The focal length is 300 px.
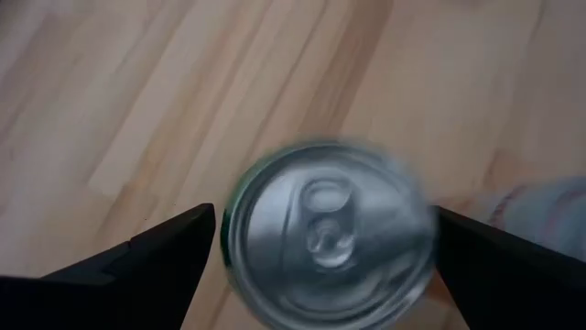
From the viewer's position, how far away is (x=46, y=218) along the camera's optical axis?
195 millimetres

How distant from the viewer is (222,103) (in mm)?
216

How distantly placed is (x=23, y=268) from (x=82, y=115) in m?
0.11

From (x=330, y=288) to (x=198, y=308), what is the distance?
145 millimetres

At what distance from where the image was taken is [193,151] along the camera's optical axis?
0.682 ft

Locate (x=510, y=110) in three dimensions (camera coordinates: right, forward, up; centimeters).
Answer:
(16.4, 22.4, 4.4)

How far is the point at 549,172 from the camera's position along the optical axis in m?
0.22

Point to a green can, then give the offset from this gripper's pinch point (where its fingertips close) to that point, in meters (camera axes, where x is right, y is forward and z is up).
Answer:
(330, 229), offset (-0.001, -0.032, 0.003)

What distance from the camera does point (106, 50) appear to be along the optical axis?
0.22 meters

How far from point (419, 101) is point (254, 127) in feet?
0.41

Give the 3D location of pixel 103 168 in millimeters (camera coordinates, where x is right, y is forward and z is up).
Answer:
(-133, 203, 0)

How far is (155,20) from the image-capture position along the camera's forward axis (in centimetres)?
22.6

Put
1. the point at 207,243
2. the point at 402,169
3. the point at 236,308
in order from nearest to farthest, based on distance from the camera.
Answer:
1. the point at 207,243
2. the point at 236,308
3. the point at 402,169

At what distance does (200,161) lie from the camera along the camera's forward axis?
0.21 metres

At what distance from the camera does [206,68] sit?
22.0cm

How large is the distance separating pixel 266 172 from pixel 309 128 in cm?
13.6

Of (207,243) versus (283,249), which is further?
(207,243)

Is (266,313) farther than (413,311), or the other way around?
(413,311)
